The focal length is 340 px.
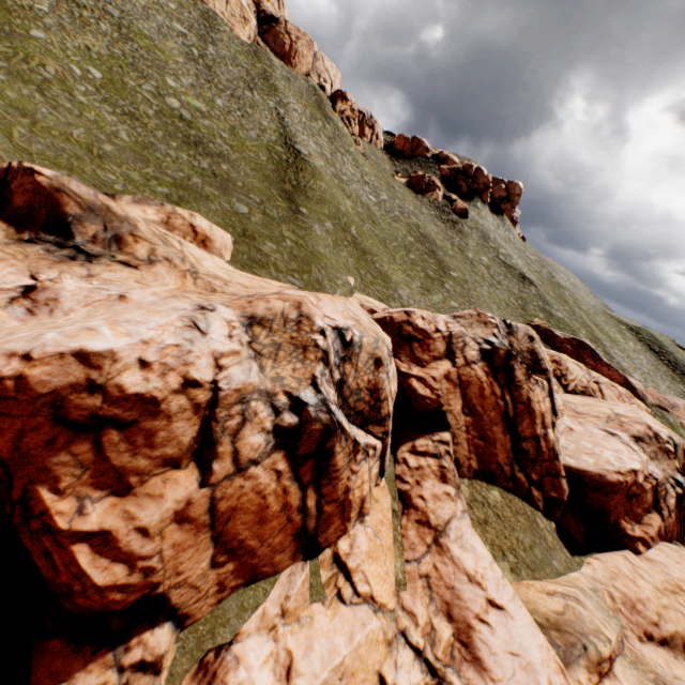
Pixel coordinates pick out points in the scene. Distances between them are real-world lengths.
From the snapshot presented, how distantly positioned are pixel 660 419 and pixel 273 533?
175ft

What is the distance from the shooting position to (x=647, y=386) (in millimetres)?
50250

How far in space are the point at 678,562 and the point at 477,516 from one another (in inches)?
592

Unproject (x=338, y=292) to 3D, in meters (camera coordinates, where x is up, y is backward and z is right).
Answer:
(3.93, -27.02, -0.30)

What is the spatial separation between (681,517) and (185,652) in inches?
1318

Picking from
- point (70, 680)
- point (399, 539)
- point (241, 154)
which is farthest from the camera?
point (241, 154)

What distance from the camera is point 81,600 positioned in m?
8.35

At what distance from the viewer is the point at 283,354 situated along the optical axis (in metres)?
12.3

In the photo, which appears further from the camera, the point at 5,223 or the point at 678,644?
the point at 678,644

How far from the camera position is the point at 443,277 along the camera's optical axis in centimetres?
4059

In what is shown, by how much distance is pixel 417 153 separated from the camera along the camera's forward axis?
68188mm

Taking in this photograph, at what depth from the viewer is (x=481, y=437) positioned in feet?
69.4

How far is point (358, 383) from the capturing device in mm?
14797

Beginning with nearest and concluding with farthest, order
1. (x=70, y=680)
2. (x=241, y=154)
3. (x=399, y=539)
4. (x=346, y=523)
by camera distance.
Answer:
1. (x=70, y=680)
2. (x=346, y=523)
3. (x=399, y=539)
4. (x=241, y=154)

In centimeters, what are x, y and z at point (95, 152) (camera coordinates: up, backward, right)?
(1216, -2192, -1579)

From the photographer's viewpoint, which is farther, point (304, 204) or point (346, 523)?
point (304, 204)

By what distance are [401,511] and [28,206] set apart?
21837 millimetres

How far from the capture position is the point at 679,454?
1096 inches

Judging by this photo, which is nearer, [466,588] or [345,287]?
[466,588]

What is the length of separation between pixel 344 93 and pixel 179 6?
1114 inches

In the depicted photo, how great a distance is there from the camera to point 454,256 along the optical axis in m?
47.8

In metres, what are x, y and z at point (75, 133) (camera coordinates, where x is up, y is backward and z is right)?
(13.32, -21.80, -16.99)

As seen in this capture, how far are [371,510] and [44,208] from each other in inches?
774
